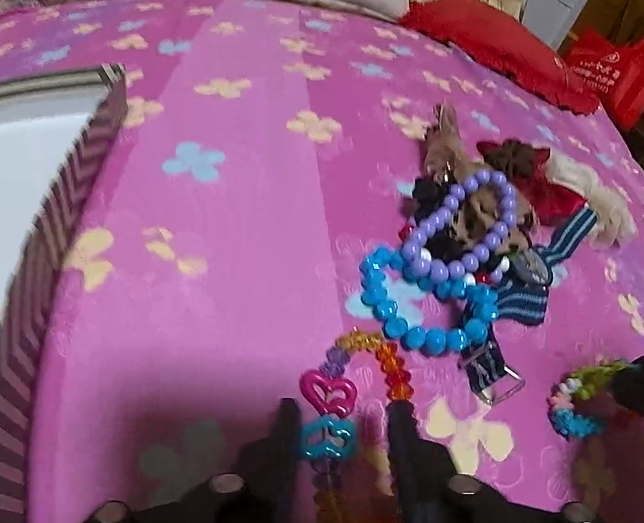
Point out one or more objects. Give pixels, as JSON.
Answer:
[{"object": "blue bead bracelet", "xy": [410, 312]}]

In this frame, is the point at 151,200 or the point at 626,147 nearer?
the point at 151,200

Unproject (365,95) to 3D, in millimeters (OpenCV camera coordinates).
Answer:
(37, -151, 327)

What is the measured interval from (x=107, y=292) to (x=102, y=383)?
4.1 centimetres

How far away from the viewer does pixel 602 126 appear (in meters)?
0.60

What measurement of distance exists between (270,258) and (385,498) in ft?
0.38

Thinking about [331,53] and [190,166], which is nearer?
[190,166]

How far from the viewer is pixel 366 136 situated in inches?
10.93

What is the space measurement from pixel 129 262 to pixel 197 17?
1.304 feet

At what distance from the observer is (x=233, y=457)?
0.12 metres

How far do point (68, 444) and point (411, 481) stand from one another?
118 millimetres

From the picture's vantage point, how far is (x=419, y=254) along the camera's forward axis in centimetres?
18.6

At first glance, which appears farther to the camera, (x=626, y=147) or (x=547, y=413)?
(x=626, y=147)

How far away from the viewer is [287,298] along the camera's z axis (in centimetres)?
16.9

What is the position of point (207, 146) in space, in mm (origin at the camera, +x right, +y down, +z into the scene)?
(-70, -72, 226)

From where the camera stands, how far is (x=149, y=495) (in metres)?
0.10

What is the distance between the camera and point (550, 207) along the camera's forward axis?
26.0 cm

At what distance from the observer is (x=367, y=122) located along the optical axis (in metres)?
0.29
